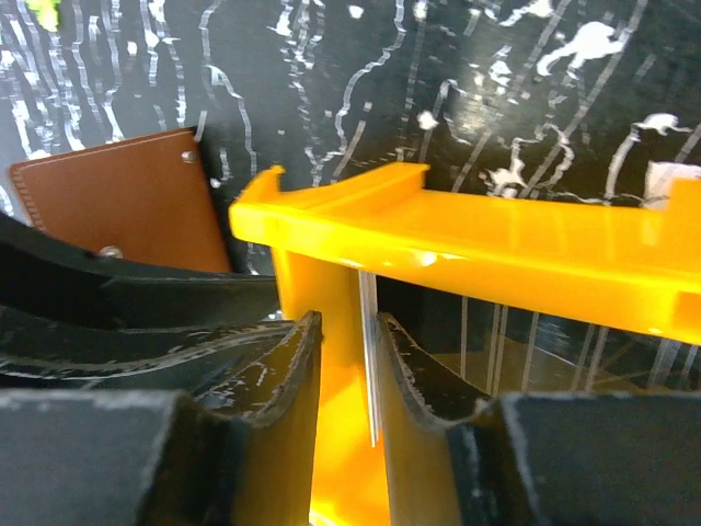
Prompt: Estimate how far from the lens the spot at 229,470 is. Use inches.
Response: That's 2.0 inches.

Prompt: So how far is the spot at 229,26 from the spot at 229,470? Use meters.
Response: Close to 0.202 meters.

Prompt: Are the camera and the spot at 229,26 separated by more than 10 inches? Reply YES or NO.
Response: NO

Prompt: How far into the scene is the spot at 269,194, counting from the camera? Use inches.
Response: Close to 5.0 inches.

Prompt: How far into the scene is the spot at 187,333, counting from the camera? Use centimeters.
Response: Close to 14.4 centimeters.

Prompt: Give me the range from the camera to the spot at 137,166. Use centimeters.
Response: Roughly 22.0 centimeters from the viewpoint.

